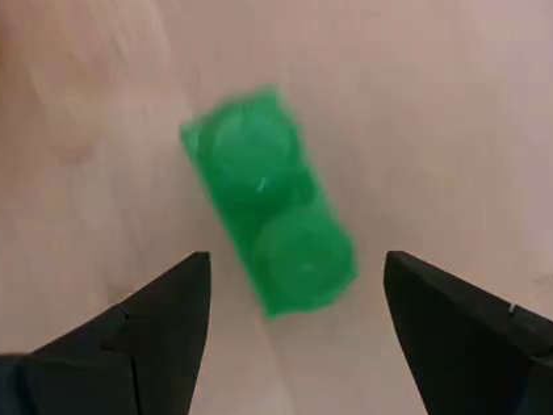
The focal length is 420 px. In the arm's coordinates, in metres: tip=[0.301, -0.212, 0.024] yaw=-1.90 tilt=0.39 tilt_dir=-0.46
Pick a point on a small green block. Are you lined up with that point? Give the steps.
Small green block: at (272, 202)
Where the gripper would land: (294, 262)
Offset right in the picture ~ -0.005 m
Offset up in the picture ~ 0.016 m
Picture right, in the arm's axes = (cos(yaw), sin(yaw)) = (cos(-1.90), sin(-1.90)) = (-0.323, -0.946)
Picture up, in the arm's axes = (-sin(yaw), cos(yaw)) = (0.946, -0.323)
Move = offset right * picture right + offset up * picture up = -0.005 * (-0.323, -0.946) + 0.016 * (0.946, -0.323) = (0.017, 0.000) m
Target = tip + move = (0.301, -0.212) + (0.017, 0.000) = (0.318, -0.212) m
Distance to move = sqrt(0.017**2 + 0.000**2) = 0.017 m
Lined up (within 0.02 m)? 0.017 < 0.02, so yes
